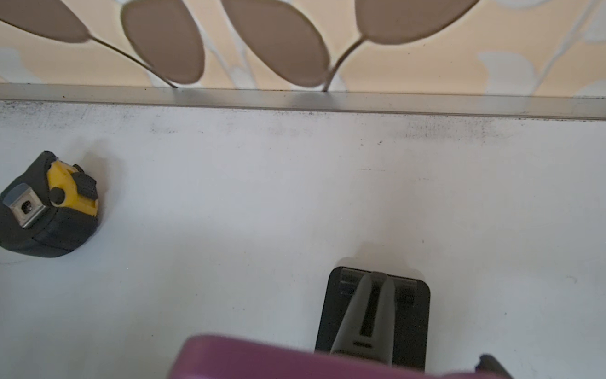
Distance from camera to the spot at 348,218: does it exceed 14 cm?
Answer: yes
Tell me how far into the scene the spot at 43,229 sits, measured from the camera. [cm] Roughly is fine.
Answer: Maybe 26 cm.
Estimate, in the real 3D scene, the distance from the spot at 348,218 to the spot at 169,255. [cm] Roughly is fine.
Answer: About 14 cm apart.
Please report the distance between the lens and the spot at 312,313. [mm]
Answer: I'd estimate 216 mm.
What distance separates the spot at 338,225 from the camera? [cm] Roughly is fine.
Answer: About 24 cm from the camera.
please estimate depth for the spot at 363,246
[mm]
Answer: 224 mm.
